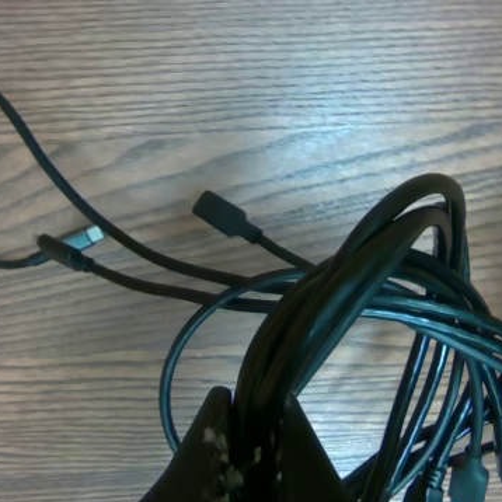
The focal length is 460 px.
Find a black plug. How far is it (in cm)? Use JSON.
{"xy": [219, 212], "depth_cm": 25.4}
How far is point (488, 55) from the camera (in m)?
0.248
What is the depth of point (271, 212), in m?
0.255
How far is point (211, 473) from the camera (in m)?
0.062
